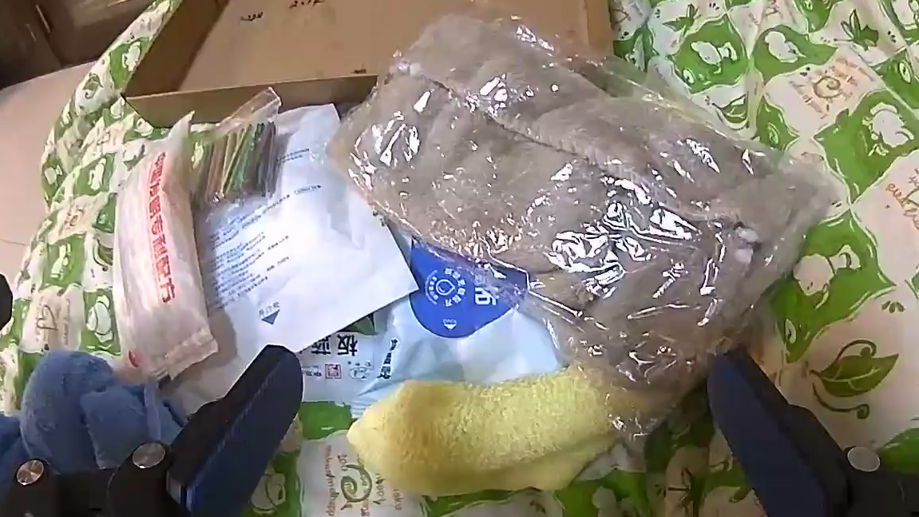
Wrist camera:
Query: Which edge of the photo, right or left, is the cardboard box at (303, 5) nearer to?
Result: Left.
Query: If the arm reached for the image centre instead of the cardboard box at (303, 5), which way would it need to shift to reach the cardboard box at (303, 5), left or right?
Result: Left.
